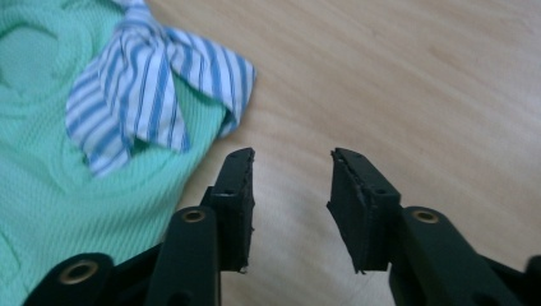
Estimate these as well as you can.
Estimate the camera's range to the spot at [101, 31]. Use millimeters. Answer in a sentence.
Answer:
The depth of the spot at [101, 31] is 153 mm.
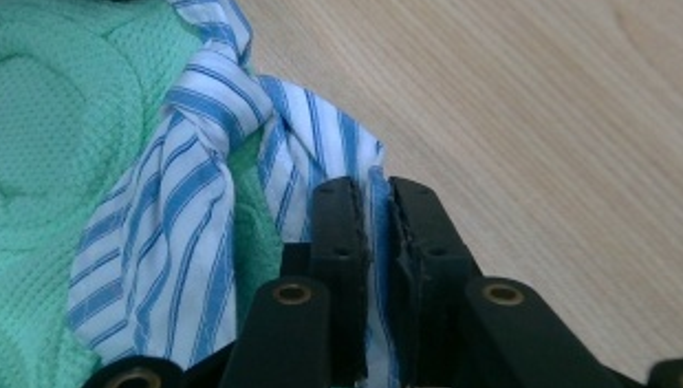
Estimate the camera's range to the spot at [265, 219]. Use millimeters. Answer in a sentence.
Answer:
The depth of the spot at [265, 219] is 98 mm.
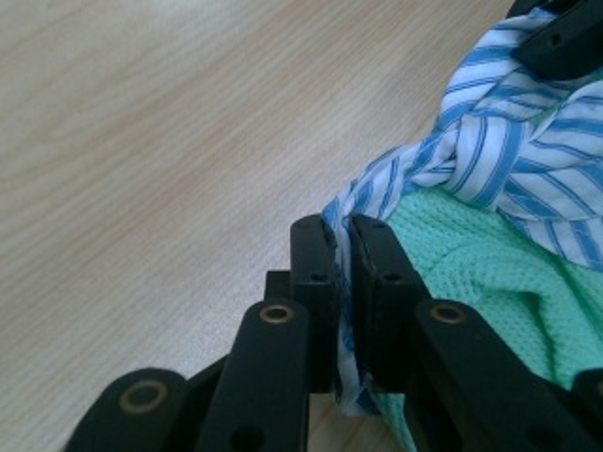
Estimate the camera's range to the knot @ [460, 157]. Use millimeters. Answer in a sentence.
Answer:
The depth of the knot @ [460, 157] is 95 mm.
